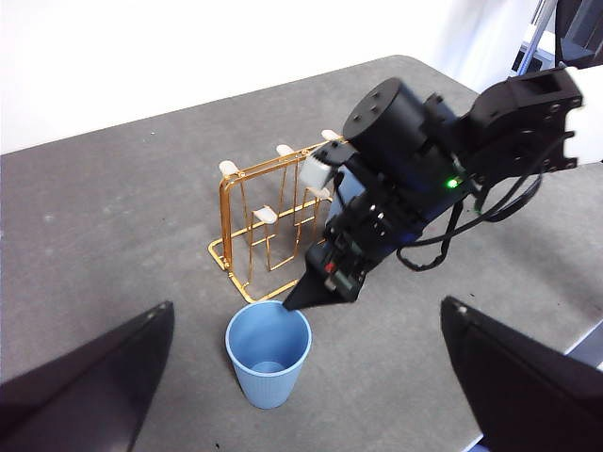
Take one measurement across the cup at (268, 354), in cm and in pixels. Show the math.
True size ≈ 8.1 cm
Edge pixels: (225, 332), (300, 370)
Size in the image = √((300 − 225)² + (370 − 332)²) = 84 px
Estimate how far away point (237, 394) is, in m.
0.49
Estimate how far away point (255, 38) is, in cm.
88.9
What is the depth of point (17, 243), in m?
0.61
